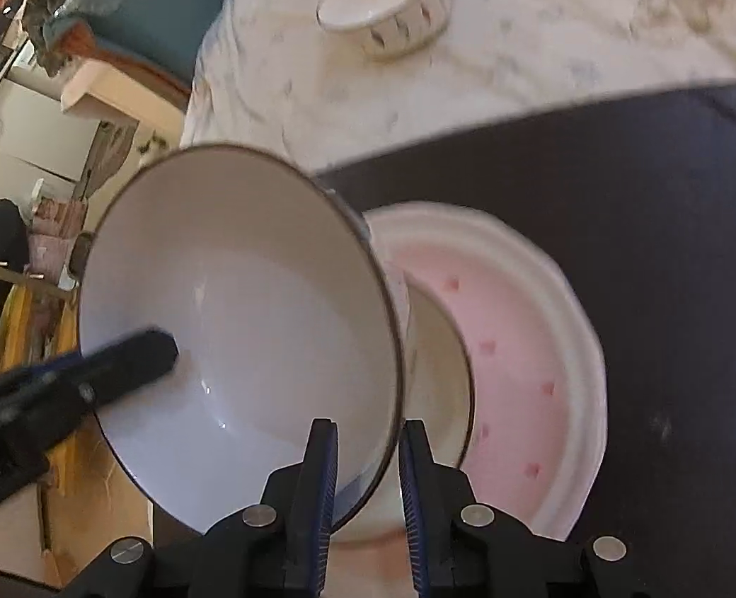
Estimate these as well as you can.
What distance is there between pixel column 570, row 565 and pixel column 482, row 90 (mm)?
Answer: Approximately 288 millimeters
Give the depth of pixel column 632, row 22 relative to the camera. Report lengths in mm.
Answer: Approximately 222 millimeters
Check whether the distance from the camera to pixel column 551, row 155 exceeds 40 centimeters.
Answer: No
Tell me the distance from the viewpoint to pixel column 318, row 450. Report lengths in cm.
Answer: Approximately 9.5 centimeters
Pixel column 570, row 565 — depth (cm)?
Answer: Approximately 6.3 centimeters
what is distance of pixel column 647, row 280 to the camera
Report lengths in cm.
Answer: Approximately 18.6 centimeters
